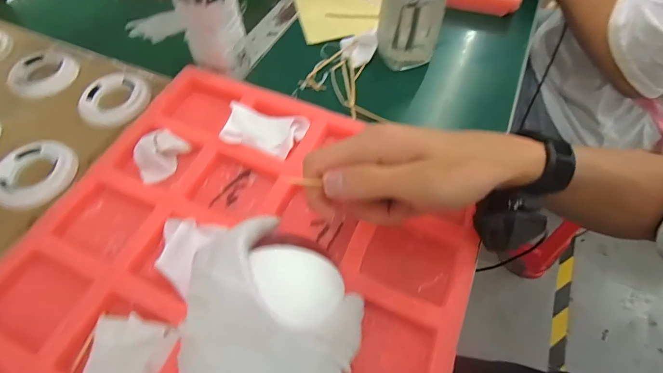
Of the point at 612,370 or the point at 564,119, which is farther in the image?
the point at 612,370

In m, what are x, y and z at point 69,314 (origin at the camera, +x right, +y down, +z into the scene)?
(-0.184, 0.090, 0.249)

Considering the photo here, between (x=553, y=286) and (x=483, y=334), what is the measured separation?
0.880 ft

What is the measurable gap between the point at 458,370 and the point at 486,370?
0.039 m

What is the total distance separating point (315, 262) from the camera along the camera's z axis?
0.212 meters

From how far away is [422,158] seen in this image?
204 millimetres

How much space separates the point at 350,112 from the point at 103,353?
297 mm

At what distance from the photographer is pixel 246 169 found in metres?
0.324

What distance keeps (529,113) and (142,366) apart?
2.205 ft

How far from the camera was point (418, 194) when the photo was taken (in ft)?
0.671

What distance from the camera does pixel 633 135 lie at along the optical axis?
56.9 centimetres

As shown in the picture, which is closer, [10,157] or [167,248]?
[167,248]

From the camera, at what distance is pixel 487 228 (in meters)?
0.254

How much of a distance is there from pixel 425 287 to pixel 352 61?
28.1 cm

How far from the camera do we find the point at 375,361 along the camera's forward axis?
23.7 centimetres

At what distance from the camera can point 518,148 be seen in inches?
9.43

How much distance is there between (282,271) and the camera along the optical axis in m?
0.203

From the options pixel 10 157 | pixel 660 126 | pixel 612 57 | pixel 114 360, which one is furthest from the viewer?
pixel 660 126

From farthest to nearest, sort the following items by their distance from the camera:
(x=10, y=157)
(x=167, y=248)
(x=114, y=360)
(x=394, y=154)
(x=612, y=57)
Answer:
(x=612, y=57)
(x=10, y=157)
(x=167, y=248)
(x=114, y=360)
(x=394, y=154)

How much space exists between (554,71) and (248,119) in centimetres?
56.3

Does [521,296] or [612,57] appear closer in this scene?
[612,57]

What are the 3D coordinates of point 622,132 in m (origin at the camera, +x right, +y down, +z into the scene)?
(0.469, -0.087, 0.572)

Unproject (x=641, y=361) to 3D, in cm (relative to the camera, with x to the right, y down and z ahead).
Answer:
(78.9, 44.6, 90.2)
